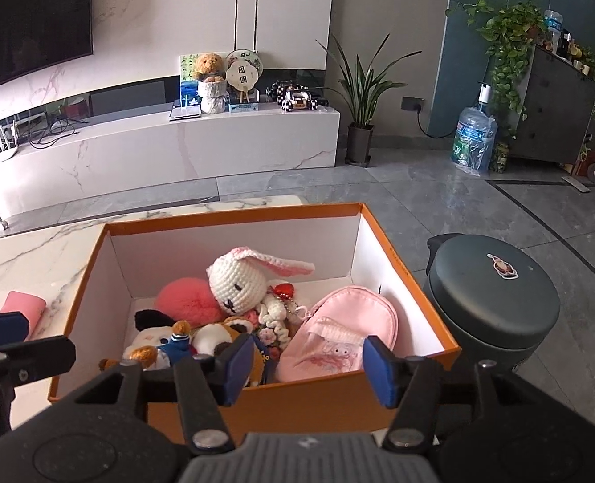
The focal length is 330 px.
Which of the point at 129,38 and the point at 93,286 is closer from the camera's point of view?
the point at 93,286

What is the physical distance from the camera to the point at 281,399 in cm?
19.7

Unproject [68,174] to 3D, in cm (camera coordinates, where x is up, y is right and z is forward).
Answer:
(35.0, -113.0, 134.6)

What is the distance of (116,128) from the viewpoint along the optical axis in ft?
4.534

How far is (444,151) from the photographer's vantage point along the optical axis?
7.104 feet

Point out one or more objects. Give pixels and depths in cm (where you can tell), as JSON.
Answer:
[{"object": "white marble TV console", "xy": [182, 146], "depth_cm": 147.6}, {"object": "water jug", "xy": [474, 139]}, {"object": "round paper fan", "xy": [243, 75], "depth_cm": 150.9}, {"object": "potted plant", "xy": [362, 97], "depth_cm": 163.6}, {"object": "teddy bear", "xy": [209, 64], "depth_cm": 141.1}, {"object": "dark cabinet", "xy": [552, 110], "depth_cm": 184.5}]

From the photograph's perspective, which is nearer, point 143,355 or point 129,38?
point 143,355

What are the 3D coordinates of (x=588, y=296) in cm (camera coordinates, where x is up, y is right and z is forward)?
(-21.1, 124.7, 101.3)

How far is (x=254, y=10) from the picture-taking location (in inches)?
55.10

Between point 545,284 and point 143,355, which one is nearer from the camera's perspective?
point 143,355

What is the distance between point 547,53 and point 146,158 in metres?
2.613

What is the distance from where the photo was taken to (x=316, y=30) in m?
1.541

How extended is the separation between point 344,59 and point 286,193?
832 millimetres

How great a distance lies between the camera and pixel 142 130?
1.366 m

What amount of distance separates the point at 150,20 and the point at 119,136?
2.043ft

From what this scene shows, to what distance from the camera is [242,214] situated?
0.356 meters

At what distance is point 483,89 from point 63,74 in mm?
2424

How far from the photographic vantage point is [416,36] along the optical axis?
5.545 ft
